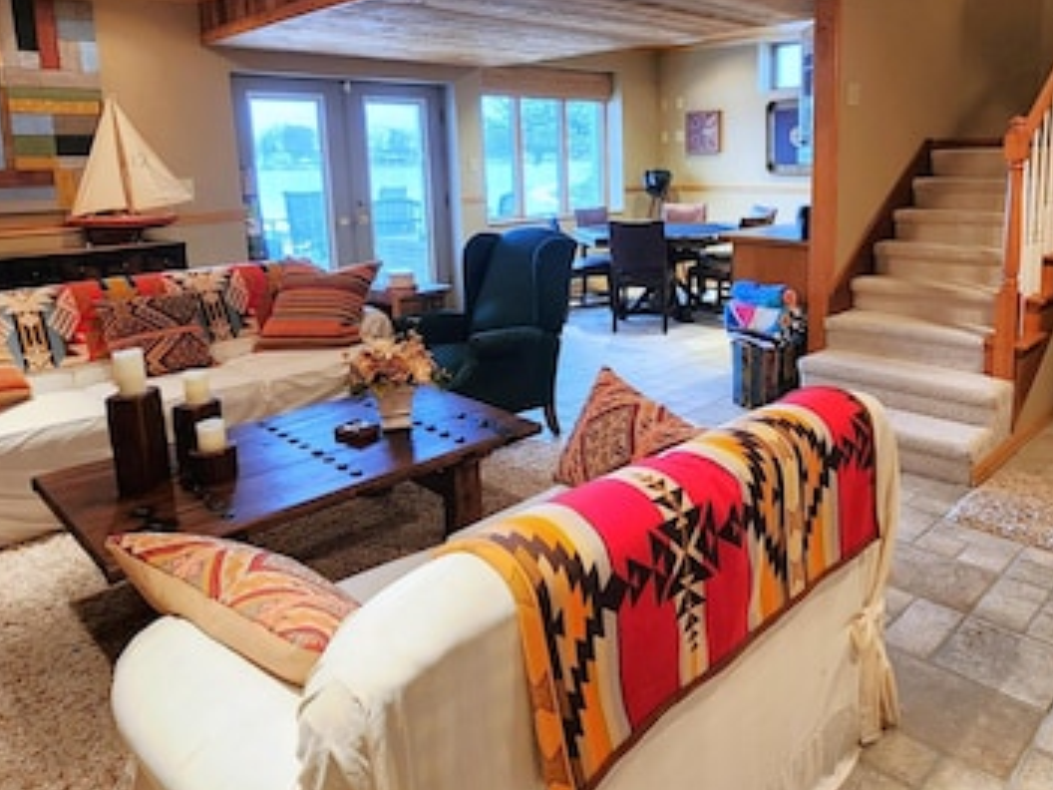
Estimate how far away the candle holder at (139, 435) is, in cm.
219.7
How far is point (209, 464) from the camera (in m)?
2.244
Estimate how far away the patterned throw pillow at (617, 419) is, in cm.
191.8
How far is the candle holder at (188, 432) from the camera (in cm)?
231.8
